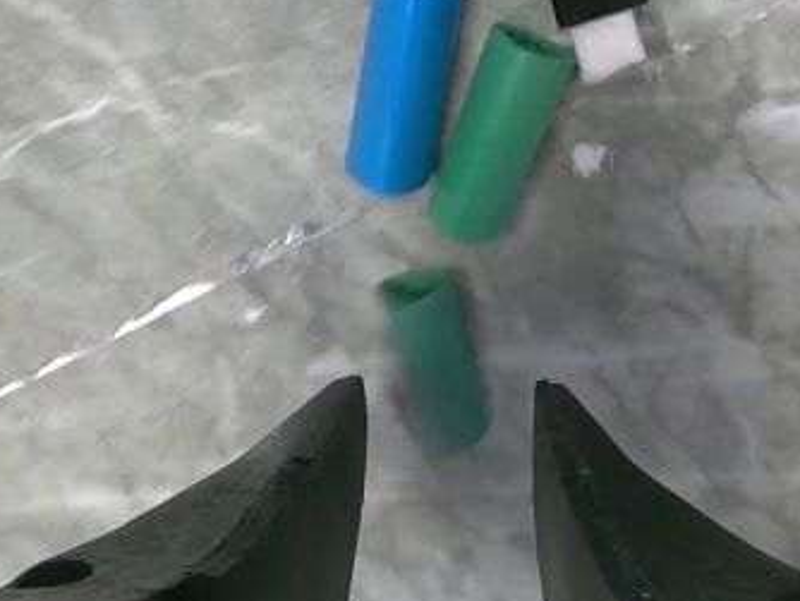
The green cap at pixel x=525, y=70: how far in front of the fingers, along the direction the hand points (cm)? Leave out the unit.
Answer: 2.2
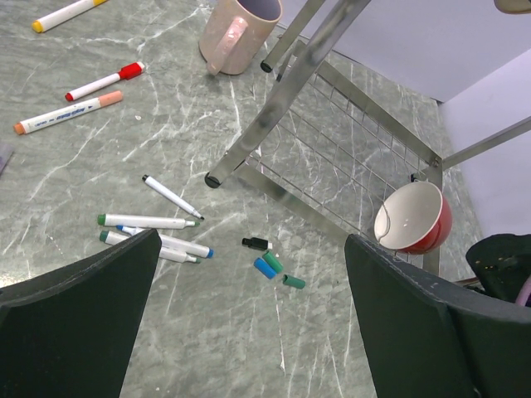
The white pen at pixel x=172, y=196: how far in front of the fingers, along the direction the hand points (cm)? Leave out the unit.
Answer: 17.0
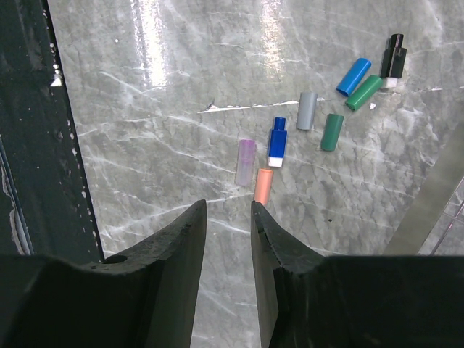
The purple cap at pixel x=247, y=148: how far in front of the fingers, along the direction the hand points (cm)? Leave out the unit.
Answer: 9.2
